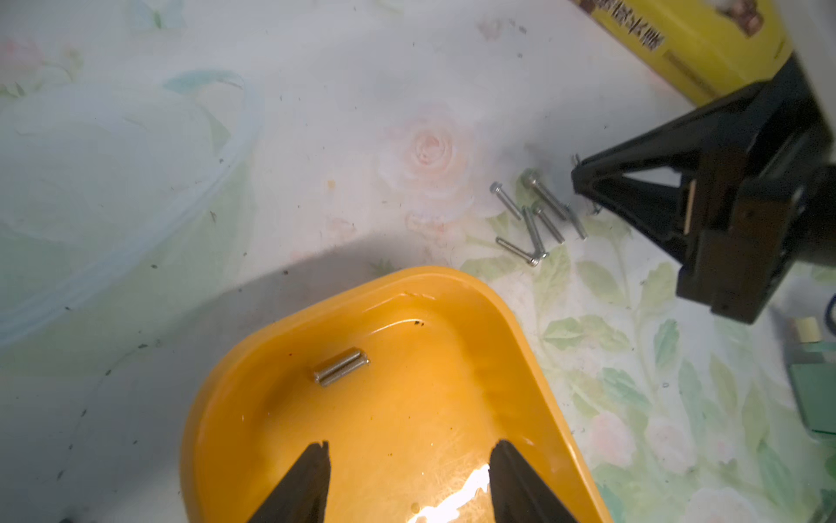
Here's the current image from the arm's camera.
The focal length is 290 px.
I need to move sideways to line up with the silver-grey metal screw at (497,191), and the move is 3.0 inches right.
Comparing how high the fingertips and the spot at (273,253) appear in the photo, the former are lower.
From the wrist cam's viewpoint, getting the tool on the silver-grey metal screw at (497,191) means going up.
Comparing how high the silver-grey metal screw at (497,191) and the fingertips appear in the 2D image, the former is higher.
